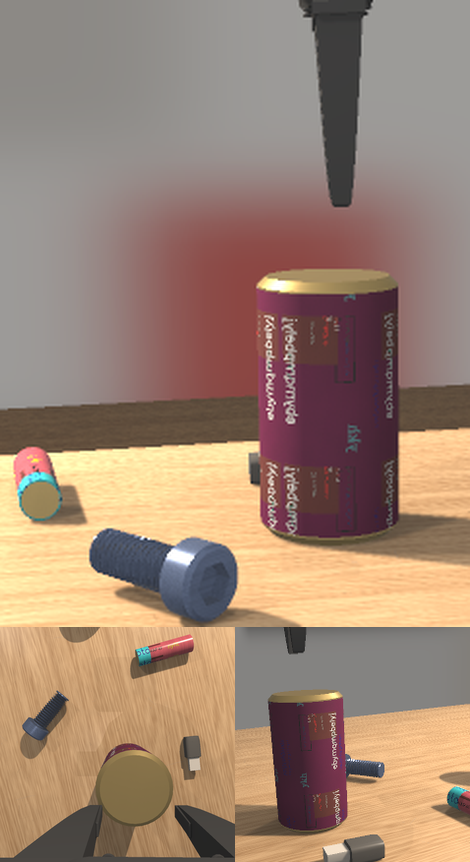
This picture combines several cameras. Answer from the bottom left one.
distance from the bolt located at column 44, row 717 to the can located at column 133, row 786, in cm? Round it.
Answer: approx. 16 centimeters
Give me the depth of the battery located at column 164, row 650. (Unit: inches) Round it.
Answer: approx. 11 inches
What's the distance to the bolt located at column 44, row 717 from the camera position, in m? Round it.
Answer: approx. 0.29 meters
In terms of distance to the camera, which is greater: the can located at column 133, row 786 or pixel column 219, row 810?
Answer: pixel column 219, row 810
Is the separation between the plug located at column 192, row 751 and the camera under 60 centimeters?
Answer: yes
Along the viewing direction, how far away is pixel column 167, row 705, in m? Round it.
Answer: approx. 0.31 meters
